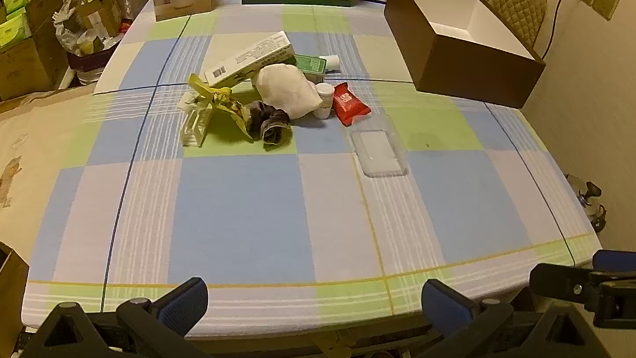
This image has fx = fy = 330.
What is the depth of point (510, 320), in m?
0.080
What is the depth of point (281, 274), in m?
0.318
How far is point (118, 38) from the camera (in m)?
0.971
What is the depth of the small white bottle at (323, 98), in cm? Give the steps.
Actual size ≈ 5.1 cm
Endpoints: (322, 119), (325, 83)
Size in the image = √((325 - 322)² + (119 - 83)²) = 36 px
Distance from the camera = focal length · actual size / size in the image = 330 · 5.1 / 36 = 46.7 cm
